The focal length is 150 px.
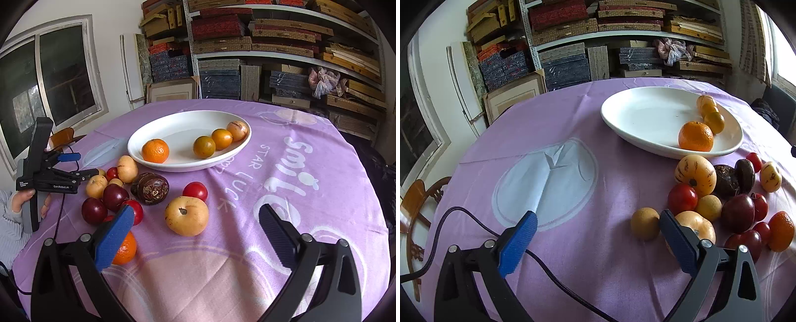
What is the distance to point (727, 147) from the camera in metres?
0.165

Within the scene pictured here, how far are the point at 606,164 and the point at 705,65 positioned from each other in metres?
1.523

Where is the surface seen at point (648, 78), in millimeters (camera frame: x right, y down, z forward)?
(214, -385, 545)

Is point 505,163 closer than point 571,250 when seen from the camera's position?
No

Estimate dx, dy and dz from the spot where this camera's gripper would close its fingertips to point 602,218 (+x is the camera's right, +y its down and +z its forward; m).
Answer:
(0.004, 0.015, 0.017)

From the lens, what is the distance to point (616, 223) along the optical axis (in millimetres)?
141

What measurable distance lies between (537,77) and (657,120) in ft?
3.905

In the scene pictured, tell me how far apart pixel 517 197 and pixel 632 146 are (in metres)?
0.180

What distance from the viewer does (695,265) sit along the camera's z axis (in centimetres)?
5.3

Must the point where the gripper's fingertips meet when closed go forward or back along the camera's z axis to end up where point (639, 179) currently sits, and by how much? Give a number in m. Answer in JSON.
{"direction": "forward", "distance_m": 0.045}

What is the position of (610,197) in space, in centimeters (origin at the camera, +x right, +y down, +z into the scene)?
(1.3, 3.2, 16.3)

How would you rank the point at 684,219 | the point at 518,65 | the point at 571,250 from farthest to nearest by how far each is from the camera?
the point at 518,65 → the point at 571,250 → the point at 684,219

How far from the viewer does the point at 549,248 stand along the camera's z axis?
13.0cm

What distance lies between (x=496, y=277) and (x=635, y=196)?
14.6cm

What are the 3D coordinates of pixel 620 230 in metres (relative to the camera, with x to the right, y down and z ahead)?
(0.020, 0.059, 0.135)

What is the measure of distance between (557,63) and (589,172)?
1288 millimetres

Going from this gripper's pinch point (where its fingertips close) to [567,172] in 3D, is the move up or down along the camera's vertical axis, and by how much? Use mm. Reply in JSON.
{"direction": "up", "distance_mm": 29}

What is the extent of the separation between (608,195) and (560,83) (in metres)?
1.329

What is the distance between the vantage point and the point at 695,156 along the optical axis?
0.421 feet

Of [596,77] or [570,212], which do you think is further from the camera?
[596,77]

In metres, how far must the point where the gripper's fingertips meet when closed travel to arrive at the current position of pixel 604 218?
0.023

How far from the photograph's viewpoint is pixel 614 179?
0.594 ft

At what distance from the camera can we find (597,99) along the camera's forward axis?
38.9 cm

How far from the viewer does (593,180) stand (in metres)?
0.185

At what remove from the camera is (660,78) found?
1.749ft

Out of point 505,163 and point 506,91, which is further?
point 506,91

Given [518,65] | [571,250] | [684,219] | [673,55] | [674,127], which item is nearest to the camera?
[684,219]
